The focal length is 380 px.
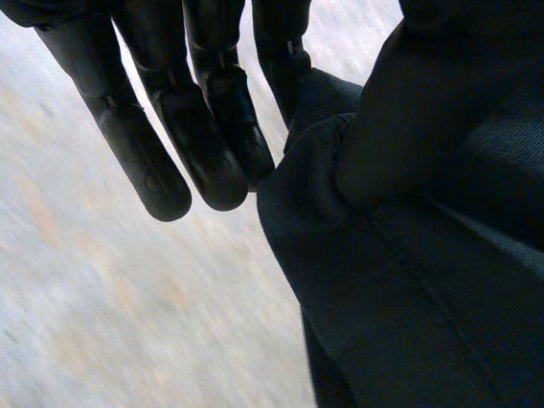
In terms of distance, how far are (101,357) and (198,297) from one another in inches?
5.56

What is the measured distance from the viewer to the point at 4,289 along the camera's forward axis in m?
0.471

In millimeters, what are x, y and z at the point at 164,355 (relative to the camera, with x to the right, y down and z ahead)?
(-139, 196, 477)

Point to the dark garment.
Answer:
(441, 298)

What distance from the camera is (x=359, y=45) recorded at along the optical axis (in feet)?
2.184

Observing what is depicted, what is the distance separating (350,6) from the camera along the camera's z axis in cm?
68.9

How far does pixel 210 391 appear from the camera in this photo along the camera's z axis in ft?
1.550

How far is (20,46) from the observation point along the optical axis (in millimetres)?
565

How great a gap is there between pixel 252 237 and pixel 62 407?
31.6cm

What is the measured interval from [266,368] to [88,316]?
0.241 meters

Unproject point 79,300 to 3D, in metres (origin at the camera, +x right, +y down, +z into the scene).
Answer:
(-0.251, 0.125, 0.480)

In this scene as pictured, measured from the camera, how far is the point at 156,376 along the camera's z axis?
0.468 m

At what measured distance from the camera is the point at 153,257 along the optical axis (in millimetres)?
507

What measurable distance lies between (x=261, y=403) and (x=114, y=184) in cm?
35.8

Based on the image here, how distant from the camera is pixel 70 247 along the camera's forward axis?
0.496 m
